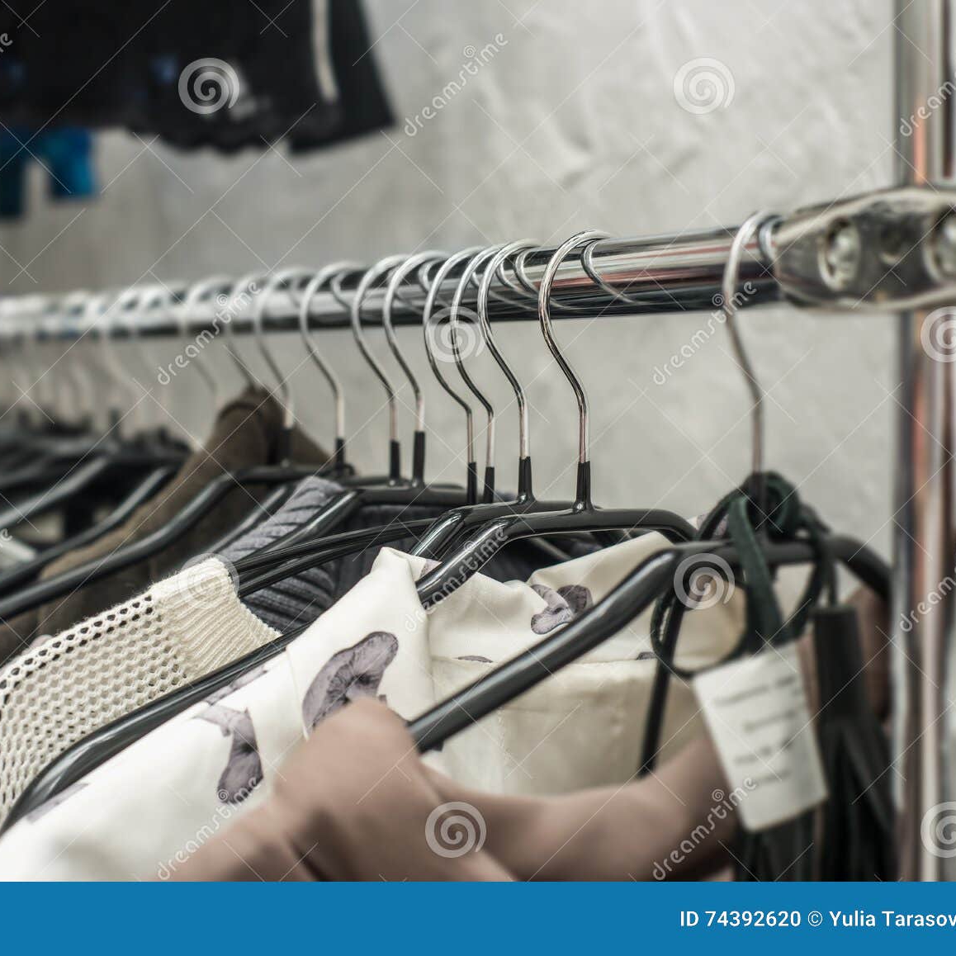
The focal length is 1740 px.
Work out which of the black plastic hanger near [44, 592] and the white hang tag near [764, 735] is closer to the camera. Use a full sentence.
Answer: Of the two, the black plastic hanger near [44, 592] and the white hang tag near [764, 735], the one nearest the camera is the white hang tag.
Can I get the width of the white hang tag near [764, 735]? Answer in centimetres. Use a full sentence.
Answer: The true width of the white hang tag near [764, 735] is 4.0cm.
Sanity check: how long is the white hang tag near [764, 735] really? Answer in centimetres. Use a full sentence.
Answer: Along its longest axis, the white hang tag near [764, 735] measures 6.7cm.
